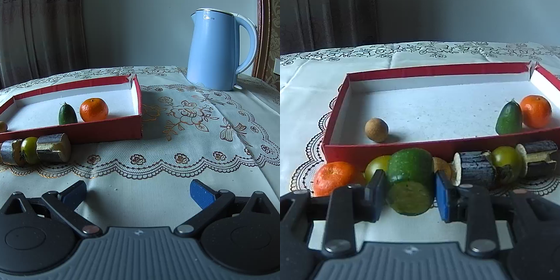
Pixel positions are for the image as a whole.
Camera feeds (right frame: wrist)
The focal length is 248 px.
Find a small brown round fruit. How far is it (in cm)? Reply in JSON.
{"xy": [377, 130], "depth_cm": 25.9}
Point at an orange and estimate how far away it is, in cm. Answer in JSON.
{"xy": [536, 111], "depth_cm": 26.7}
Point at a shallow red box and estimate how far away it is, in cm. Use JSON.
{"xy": [485, 142], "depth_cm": 21.9}
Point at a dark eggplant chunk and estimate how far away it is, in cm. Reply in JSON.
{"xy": [477, 169], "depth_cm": 19.4}
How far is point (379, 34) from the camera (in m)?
1.324
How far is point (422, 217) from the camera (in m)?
0.189
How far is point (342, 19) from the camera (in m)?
1.128
